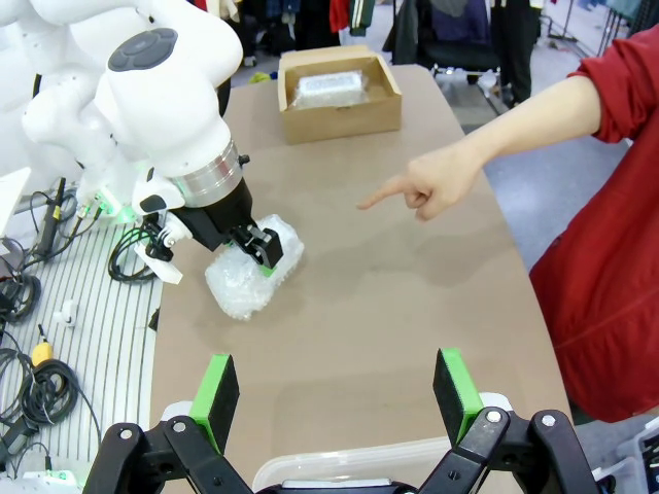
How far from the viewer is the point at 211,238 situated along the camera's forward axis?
1.383ft

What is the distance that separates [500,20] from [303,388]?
2.510 metres

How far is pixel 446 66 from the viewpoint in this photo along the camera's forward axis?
2.131 meters

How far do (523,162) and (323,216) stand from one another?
1.854 m

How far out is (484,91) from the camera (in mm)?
2378

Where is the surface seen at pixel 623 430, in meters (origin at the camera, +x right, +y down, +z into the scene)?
(1.226, 0.734, 1.096)

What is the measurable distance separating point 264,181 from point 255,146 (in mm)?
113

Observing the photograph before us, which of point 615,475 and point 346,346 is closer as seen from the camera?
point 346,346

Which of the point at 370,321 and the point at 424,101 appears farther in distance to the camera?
the point at 424,101

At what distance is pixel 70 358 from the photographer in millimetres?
672

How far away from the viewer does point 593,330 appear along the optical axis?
48.7 centimetres

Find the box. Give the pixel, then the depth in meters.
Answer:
[340, 116], 0.715 meters

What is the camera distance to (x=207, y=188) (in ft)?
1.195

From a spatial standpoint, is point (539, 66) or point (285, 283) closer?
point (285, 283)

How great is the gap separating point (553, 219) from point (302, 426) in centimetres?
182.5

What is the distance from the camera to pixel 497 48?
2.105m

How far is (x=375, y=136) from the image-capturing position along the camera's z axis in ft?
2.476

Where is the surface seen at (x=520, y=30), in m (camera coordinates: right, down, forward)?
(1.223, -1.446, 1.891)
